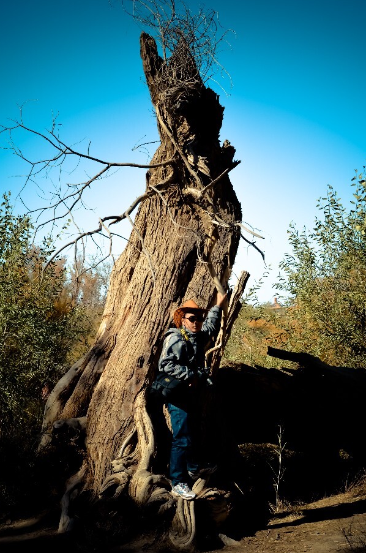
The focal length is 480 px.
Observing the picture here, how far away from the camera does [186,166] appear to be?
264 inches

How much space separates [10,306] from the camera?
346 inches

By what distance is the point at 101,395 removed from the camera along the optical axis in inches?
248

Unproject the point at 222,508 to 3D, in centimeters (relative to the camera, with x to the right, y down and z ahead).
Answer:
(46, 270, 553)

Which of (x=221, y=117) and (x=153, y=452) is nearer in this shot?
(x=153, y=452)

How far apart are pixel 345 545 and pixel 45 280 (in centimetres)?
708

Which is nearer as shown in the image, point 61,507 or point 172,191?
point 61,507

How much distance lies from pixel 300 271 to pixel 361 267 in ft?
4.37

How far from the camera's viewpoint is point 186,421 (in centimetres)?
560

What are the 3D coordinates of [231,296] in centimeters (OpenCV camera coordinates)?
(66, 27, 655)

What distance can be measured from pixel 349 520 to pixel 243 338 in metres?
7.45

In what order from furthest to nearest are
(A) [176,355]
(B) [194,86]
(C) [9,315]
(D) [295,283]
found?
(D) [295,283], (C) [9,315], (B) [194,86], (A) [176,355]

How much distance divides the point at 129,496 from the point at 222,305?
2.65 metres

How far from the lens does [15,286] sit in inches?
364

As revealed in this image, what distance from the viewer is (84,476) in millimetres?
5928

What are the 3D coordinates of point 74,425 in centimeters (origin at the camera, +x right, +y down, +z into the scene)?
(-146, 200, 636)

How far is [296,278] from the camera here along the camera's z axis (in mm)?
11244

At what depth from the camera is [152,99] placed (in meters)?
6.95

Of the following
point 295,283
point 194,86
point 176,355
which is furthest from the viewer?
point 295,283

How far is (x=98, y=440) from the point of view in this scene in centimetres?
604

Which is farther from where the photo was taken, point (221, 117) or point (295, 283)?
point (295, 283)

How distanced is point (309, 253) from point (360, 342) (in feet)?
7.61

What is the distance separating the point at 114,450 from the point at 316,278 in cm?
693
